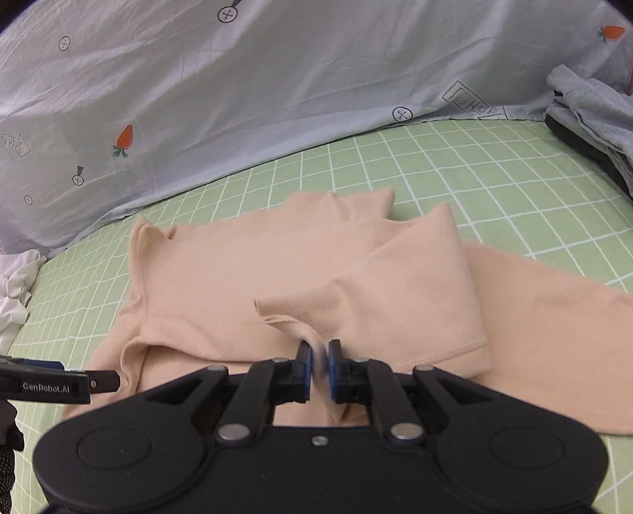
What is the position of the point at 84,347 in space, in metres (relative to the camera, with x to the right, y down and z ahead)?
(-0.284, 0.087, 0.257)

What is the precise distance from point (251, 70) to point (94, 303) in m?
0.388

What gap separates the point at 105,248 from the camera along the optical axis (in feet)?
1.304

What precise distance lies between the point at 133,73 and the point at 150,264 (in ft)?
1.017

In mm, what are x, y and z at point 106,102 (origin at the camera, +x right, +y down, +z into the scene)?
(-348, -275, 315)

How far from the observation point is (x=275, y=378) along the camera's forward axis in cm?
8.9

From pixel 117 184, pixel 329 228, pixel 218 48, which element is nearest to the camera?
pixel 329 228

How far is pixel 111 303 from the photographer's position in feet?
0.960

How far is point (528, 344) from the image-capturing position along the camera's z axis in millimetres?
150

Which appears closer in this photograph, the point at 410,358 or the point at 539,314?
the point at 410,358

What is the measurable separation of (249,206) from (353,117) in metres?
0.202

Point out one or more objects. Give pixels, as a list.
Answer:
- grey garment [594,106]
- sleeve [400,285]

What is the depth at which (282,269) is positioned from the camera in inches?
9.34

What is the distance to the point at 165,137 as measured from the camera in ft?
1.296

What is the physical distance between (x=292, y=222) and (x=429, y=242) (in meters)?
0.158

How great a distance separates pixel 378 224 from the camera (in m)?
0.204

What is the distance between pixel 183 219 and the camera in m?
0.365

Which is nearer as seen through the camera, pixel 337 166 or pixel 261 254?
pixel 261 254
